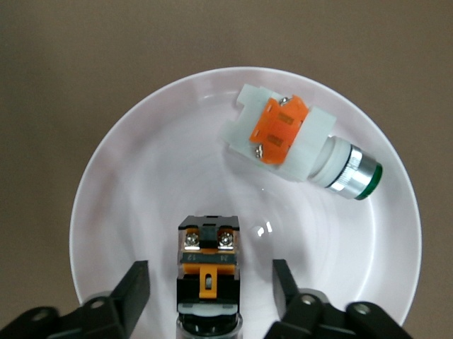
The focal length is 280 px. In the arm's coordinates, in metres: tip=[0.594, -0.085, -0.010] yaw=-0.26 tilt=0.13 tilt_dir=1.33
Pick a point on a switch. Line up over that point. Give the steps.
Switch: pixel (209, 265)
Spot straight below the gripper: (210, 270)
Gap right in the picture ≈ 0.002 m
Gap up in the picture ≈ 0.015 m
Picture right, in the arm's axes = (cos(yaw), sin(yaw)) = (cos(-0.26), sin(-0.26)) = (0.966, -0.257)
Picture up, in the arm's axes = (-sin(yaw), cos(yaw)) = (0.257, 0.966)
Move = gap right × picture right + gap up × picture up = 0.002 × (0.966, -0.257) + 0.015 × (0.257, 0.966) = (0.006, 0.014) m
New position = tip + move = (0.594, -0.085) + (0.006, 0.014) = (0.600, -0.071) m
Distance to move = √(0.006² + 0.014²) = 0.015 m
Lined up before the move (within 0.02 m)? 0.015 < 0.02, so yes
